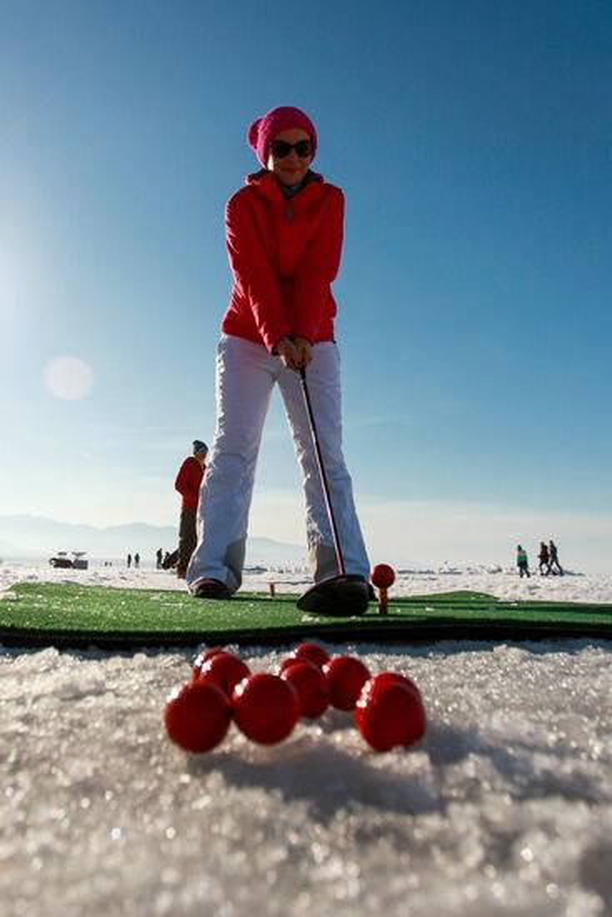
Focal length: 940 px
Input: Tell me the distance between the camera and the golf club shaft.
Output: roughly 2.86 meters
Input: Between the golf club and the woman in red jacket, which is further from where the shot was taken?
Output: the woman in red jacket
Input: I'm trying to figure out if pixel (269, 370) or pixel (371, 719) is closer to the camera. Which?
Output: pixel (371, 719)
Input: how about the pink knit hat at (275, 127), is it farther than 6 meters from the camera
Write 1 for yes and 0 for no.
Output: 0
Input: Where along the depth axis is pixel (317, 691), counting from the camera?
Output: roughly 1.45 meters
